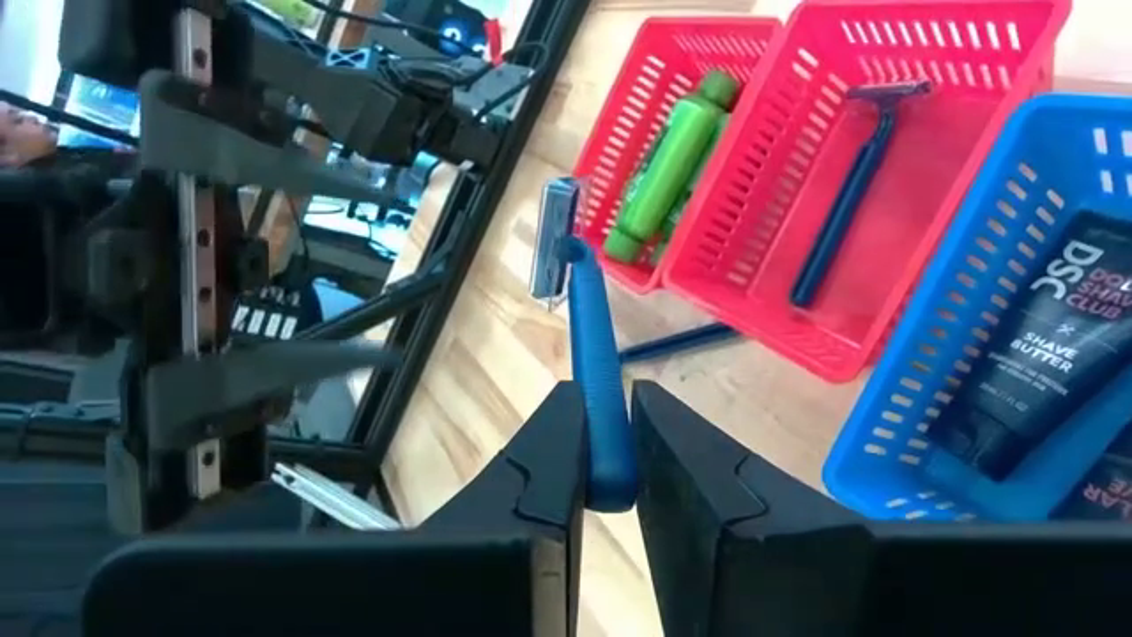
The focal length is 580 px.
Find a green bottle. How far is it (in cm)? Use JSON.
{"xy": [674, 160], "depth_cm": 32.4}
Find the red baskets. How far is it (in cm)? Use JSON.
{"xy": [832, 160], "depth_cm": 30.0}
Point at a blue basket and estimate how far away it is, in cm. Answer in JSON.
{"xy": [899, 404], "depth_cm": 21.1}
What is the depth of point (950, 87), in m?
0.254
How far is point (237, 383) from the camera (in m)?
0.200
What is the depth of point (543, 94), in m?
0.547
